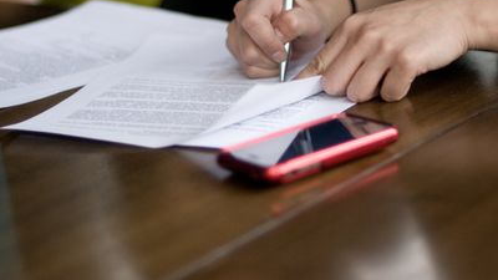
Checking: how far is the smartphone from my camera right now? A rough figure will do.

872 mm

how long is the thing, the red phone case
A rough figure will do.

125 mm

Can you estimate how long the smartphone is? A rough figure will do.

126 mm

